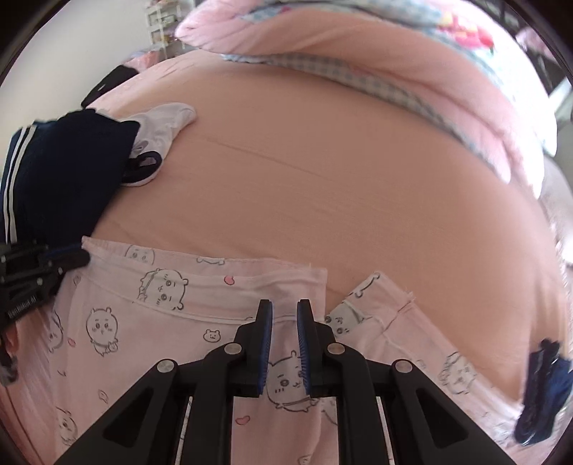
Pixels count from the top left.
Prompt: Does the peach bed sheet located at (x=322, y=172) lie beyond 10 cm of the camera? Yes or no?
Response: Yes.

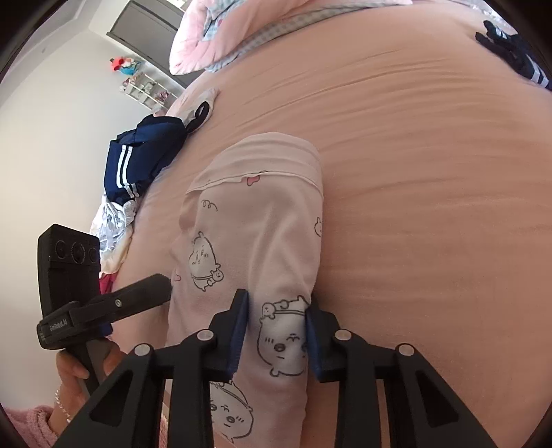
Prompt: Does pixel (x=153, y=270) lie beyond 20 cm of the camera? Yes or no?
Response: Yes.

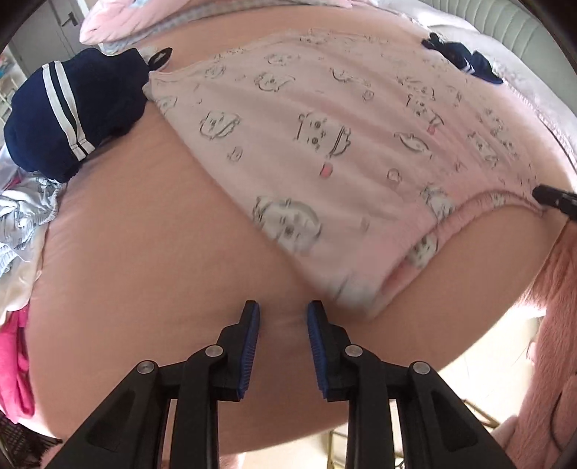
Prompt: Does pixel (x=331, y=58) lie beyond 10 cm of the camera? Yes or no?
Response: Yes.

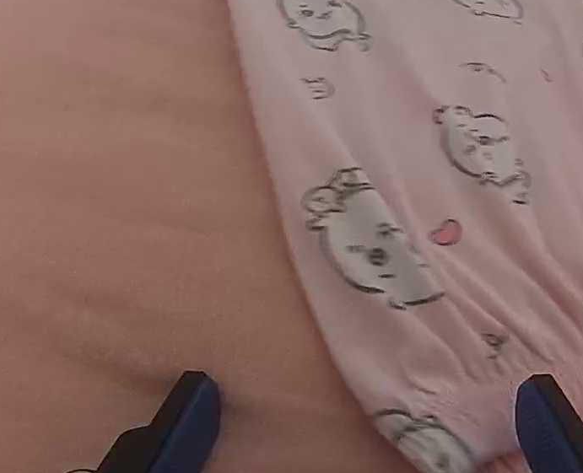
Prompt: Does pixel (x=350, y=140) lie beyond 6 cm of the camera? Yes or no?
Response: Yes.

